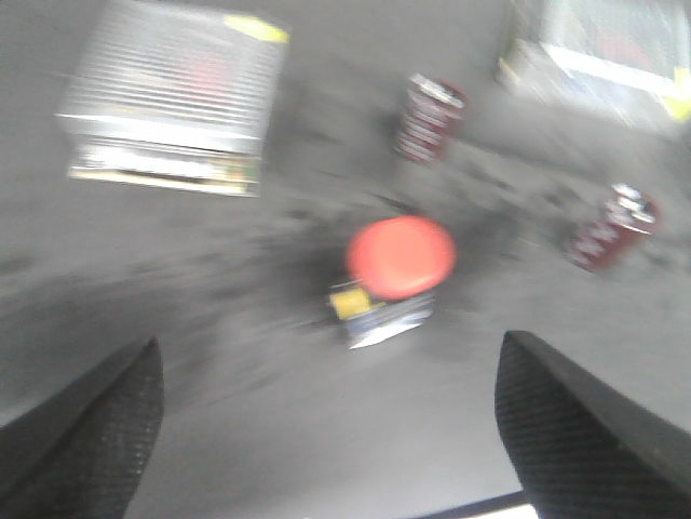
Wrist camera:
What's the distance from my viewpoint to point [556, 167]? About 0.371 meters
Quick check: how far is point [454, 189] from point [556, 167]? About 0.078 meters
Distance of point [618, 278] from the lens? About 0.331 meters
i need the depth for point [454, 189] About 0.354 meters
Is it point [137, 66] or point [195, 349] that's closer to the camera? Point [195, 349]
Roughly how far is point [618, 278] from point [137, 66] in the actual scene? About 0.324 meters
